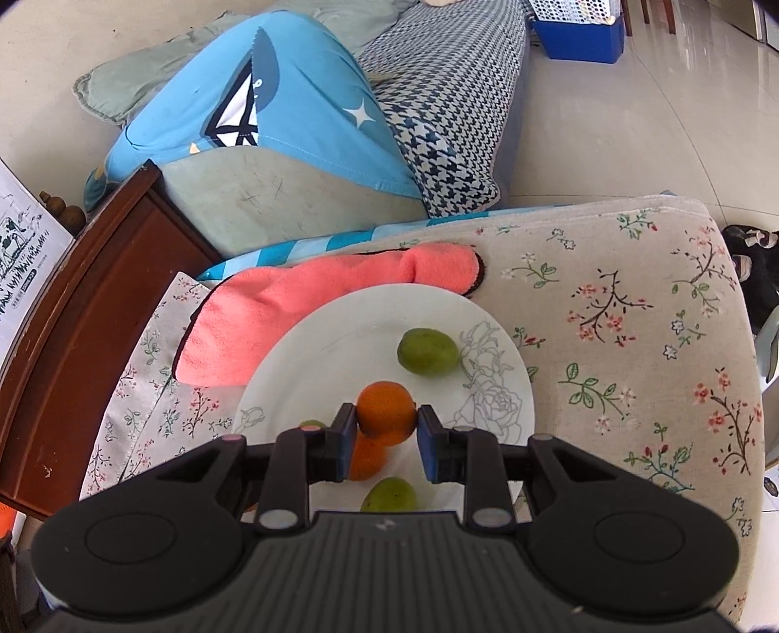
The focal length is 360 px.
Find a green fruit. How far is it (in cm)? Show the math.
Position in the image: (428, 352)
Edges: (398, 345), (460, 360)
Apparent size = sqrt((460 - 398)^2 + (360 - 345)^2) = 64 px
Physical size ≈ 3.6 cm
Distance = focal length * physical size / apparent size = 360 * 3.6 / 64 = 20.2 cm
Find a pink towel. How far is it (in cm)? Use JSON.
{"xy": [292, 312], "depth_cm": 28.9}
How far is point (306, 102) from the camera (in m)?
0.249
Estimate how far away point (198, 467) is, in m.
0.074
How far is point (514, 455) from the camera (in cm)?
8.7
